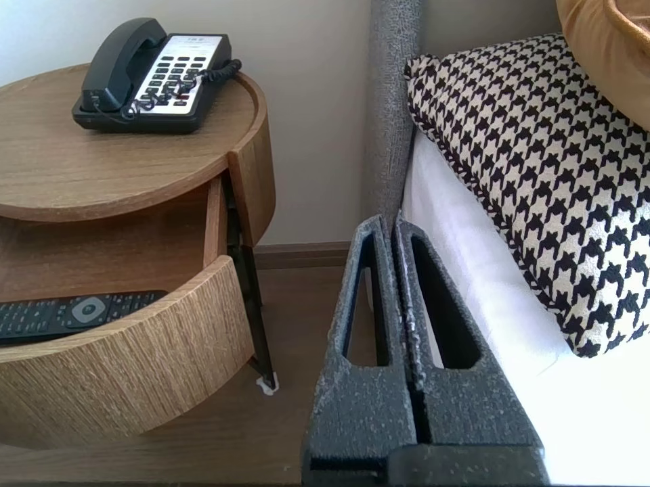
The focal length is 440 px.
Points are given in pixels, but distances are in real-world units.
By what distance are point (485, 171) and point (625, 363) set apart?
18.1 cm

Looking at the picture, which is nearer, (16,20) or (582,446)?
(582,446)

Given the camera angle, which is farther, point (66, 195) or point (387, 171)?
point (387, 171)

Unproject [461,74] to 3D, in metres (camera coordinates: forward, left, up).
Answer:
(0.429, -0.136, 0.169)

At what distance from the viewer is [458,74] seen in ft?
1.414

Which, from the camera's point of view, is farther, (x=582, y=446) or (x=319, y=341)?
(x=319, y=341)

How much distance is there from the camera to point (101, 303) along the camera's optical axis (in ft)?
1.494

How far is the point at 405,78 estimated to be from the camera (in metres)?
0.510

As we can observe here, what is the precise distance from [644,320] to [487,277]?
13.5cm

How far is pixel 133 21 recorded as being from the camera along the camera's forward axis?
59.4 cm

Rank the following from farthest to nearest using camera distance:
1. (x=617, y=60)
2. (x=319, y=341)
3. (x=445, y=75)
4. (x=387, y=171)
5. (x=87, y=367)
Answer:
(x=319, y=341), (x=387, y=171), (x=445, y=75), (x=87, y=367), (x=617, y=60)

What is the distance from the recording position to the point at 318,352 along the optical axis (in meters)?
0.981

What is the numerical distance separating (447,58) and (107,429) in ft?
1.628

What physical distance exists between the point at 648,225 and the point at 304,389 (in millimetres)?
770

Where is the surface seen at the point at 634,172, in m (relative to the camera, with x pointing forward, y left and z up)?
(0.292, -0.216, 0.049)

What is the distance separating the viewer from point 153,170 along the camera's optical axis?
488mm

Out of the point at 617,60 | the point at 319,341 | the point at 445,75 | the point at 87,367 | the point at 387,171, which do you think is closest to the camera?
the point at 617,60

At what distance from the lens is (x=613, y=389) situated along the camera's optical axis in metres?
0.304

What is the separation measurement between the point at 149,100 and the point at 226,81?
115mm

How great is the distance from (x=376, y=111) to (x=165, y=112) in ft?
0.867

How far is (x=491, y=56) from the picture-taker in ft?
1.425

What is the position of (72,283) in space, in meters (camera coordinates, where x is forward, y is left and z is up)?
(0.508, 0.290, -0.046)

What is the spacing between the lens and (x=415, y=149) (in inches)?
22.16
